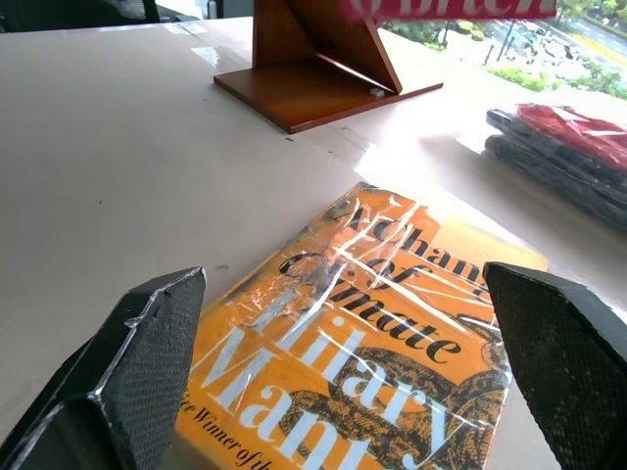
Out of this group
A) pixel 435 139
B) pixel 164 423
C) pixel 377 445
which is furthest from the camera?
pixel 435 139

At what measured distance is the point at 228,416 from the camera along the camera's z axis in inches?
6.09

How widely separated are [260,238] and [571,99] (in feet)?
1.239

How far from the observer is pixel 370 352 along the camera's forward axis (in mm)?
181

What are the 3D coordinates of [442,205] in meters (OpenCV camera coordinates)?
(0.108, -0.024, 0.312)

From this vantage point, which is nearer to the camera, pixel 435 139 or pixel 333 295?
pixel 333 295

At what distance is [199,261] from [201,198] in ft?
0.212

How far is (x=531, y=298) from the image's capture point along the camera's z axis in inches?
3.12

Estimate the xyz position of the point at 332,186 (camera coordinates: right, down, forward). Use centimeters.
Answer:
(1.9, -3.9, 31.5)

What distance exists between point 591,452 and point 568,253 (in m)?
0.264

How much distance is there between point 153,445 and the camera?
0.222 feet

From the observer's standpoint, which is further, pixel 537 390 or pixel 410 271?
pixel 410 271

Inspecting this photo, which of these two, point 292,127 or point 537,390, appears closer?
point 537,390

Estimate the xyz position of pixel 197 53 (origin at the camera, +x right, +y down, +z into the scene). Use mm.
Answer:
(-150, -243, 510)

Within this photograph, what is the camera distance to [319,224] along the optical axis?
0.250m

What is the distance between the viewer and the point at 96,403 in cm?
5.4

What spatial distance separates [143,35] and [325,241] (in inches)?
19.29

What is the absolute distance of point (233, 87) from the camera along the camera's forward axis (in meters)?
0.423

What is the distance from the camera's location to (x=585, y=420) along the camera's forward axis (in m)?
0.064

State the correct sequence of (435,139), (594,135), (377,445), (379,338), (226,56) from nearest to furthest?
(377,445)
(379,338)
(594,135)
(435,139)
(226,56)

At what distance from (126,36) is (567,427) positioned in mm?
639

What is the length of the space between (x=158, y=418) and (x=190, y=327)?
0.072ft

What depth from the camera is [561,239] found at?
29.4 cm
